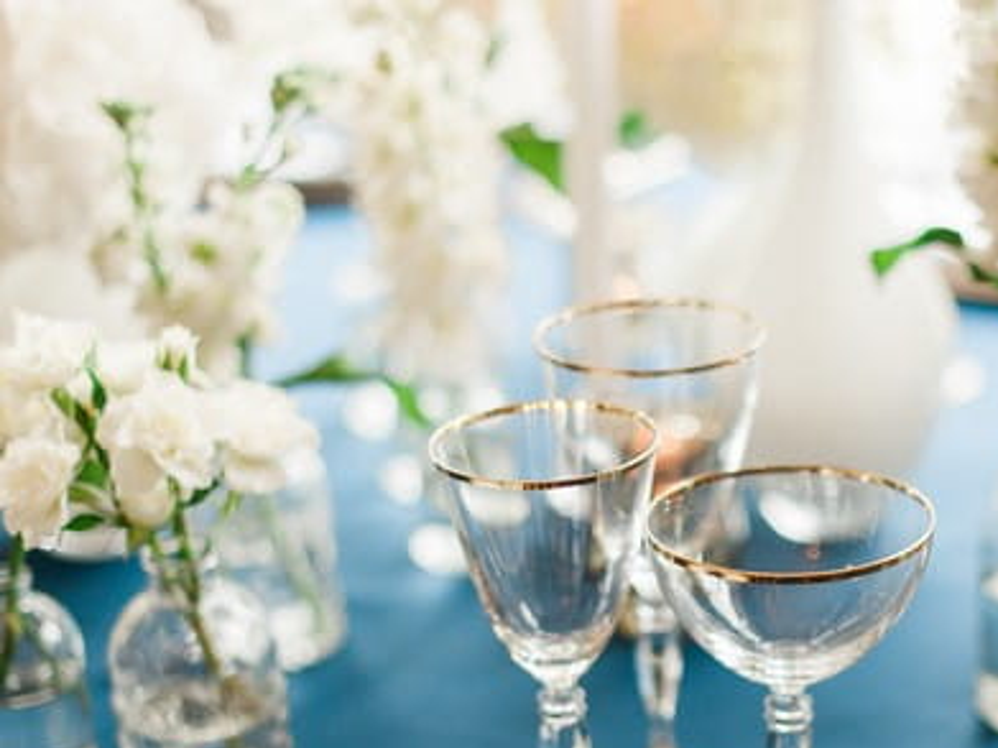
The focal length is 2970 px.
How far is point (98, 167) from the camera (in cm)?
109.3
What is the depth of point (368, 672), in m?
1.13
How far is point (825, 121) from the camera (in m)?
1.16
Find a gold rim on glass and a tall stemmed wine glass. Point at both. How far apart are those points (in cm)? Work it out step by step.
Gold rim on glass: pixel (807, 573), depth ≈ 87.9 cm
Tall stemmed wine glass: pixel (552, 631), depth ≈ 92.9 cm
Offset in the image plane ≈ 8.1 cm
Depth offset = 92.9 − 87.9 = 5.0 cm
Straight-line distance = √(offset in the image plane² + depth offset²) = √(8.1² + 5.0²) = 9.5 cm
